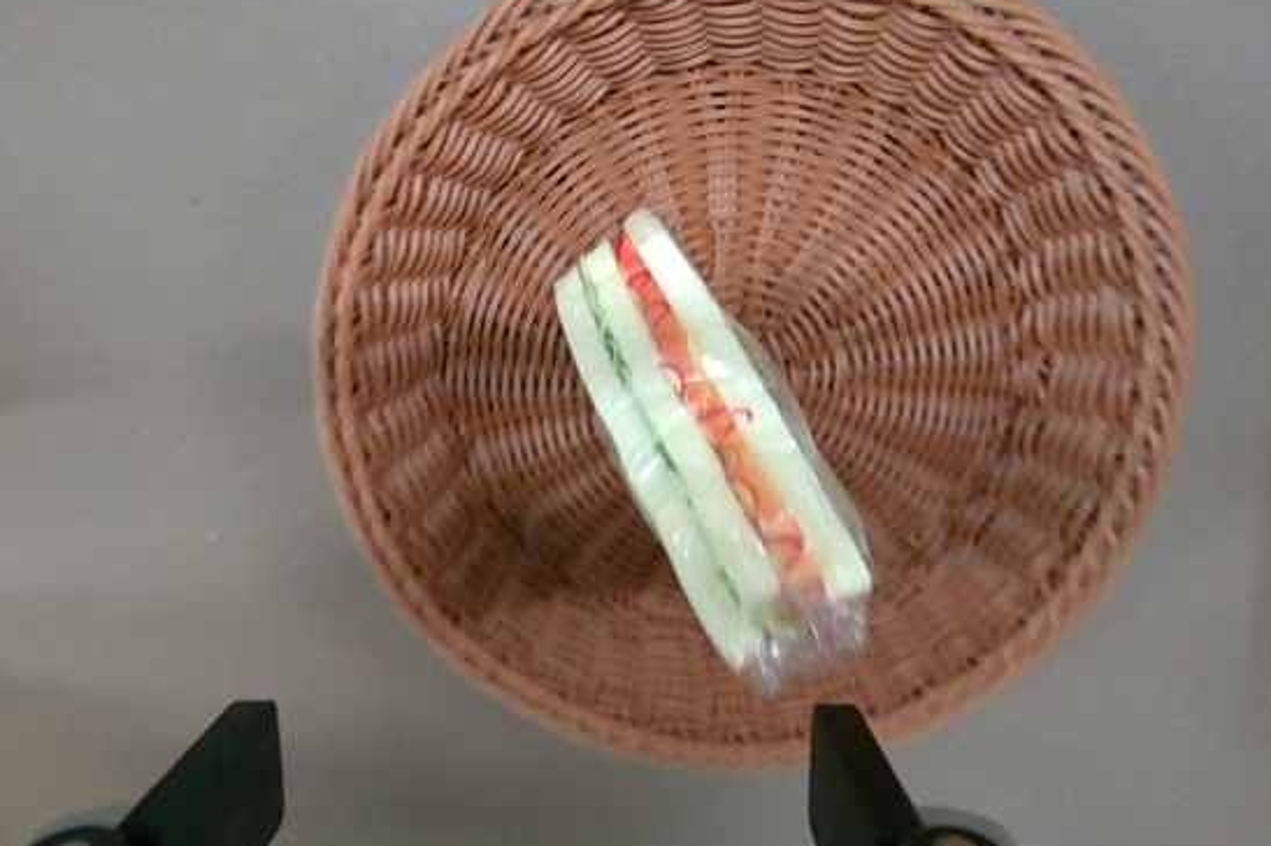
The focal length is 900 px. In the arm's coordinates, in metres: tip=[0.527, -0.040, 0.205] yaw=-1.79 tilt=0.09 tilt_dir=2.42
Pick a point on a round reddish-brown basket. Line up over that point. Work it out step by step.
Round reddish-brown basket: pixel (454, 321)
Where the gripper would land: (609, 434)
Error right in the picture: about -0.059 m
Error up in the picture: about 0.046 m
Picture right, in the arm's axes = (cos(yaw), sin(yaw)) = (cos(-1.79), sin(-1.79)) = (-0.217, -0.976)
Picture up, in the arm's axes = (-sin(yaw), cos(yaw)) = (0.976, -0.217)
Move = error right * picture right + error up * picture up = -0.059 * (-0.217, -0.976) + 0.046 * (0.976, -0.217) = (0.058, 0.048) m
Goal = tip + move = (0.527, -0.040) + (0.058, 0.048) = (0.585, 0.008) m
Length of the move = sqrt(0.058^2 + 0.048^2) = 0.075 m
Lined up before moving (within 0.02 m)? 0.075 >= 0.02, so no
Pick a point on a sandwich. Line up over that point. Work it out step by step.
Sandwich: pixel (712, 452)
Where the gripper would land: (609, 434)
Error right in the picture: about 0.035 m
Error up in the picture: about 0.017 m
Picture right, in the arm's axes = (cos(yaw), sin(yaw)) = (cos(-1.79), sin(-1.79)) = (-0.217, -0.976)
Picture up, in the arm's axes = (-sin(yaw), cos(yaw)) = (0.976, -0.217)
Move = error right * picture right + error up * picture up = 0.035 * (-0.217, -0.976) + 0.017 * (0.976, -0.217) = (0.009, -0.038) m
Goal = tip + move = (0.527, -0.040) + (0.009, -0.038) = (0.536, -0.078) m
Length of the move = sqrt(0.009^2 + (-0.038)^2) = 0.039 m
Lined up before moving (within 0.02 m)? 0.039 >= 0.02, so no
